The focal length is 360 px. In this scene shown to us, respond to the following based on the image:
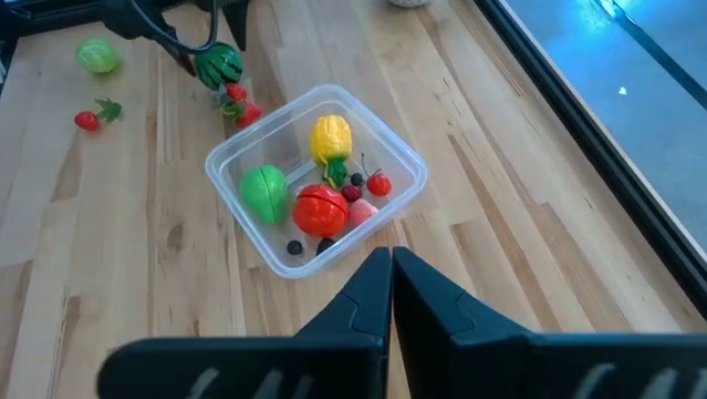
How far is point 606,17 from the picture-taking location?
5.572 ft

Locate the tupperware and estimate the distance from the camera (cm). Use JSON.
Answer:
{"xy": [403, 155], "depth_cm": 41.9}

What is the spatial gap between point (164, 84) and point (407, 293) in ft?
1.754

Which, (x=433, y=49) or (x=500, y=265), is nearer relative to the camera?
(x=500, y=265)

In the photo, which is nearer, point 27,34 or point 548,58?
point 548,58

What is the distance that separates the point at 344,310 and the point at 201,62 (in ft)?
1.532

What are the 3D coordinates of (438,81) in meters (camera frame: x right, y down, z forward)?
(0.113, -0.156, 0.479)

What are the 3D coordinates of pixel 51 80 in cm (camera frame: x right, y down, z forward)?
(-43.4, -17.1, 52.2)

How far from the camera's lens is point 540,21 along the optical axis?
1695 mm

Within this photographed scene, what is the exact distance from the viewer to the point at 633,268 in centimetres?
35.0

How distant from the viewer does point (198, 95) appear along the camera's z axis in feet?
1.609

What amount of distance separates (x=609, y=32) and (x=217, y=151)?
1.954 m

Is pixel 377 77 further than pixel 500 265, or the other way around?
pixel 377 77

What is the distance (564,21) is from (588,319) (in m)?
1.838

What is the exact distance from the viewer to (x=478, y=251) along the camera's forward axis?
0.368 metres

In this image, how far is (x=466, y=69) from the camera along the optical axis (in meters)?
0.487

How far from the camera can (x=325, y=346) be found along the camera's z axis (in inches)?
1.42

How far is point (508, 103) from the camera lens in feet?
1.491
